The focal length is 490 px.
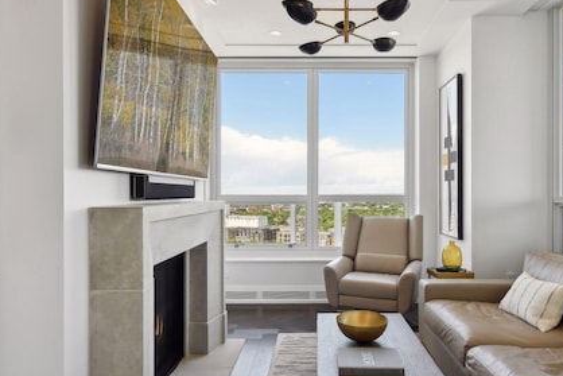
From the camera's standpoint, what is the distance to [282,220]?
5.66m

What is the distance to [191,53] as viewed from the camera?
3.27m

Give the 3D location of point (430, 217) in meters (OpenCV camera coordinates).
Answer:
(1.60, 0.32, 5.19)

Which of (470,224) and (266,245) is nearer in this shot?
(470,224)

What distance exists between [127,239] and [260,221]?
349 cm

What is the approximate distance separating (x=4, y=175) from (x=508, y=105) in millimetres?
3547

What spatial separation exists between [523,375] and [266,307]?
3.44 meters

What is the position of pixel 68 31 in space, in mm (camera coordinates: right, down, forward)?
(-866, -635, 2094)

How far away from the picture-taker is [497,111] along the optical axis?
3.93 metres

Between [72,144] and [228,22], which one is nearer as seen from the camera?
[72,144]

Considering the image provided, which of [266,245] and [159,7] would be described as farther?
[266,245]

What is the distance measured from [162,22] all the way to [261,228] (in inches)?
129

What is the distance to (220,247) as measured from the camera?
4.08m

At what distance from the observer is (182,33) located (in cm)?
305

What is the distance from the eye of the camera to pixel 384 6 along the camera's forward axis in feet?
9.13

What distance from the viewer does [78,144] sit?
2.17 metres

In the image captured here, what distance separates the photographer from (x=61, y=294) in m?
2.01

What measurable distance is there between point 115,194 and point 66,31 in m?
0.79

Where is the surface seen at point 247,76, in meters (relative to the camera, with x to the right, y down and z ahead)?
(-0.38, -1.27, 5.71)

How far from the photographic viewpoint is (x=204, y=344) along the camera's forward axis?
3740 mm

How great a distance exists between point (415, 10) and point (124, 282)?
123 inches

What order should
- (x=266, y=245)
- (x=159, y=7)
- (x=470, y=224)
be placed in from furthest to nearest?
(x=266, y=245) > (x=470, y=224) > (x=159, y=7)

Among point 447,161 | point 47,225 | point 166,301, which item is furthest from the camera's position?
point 447,161
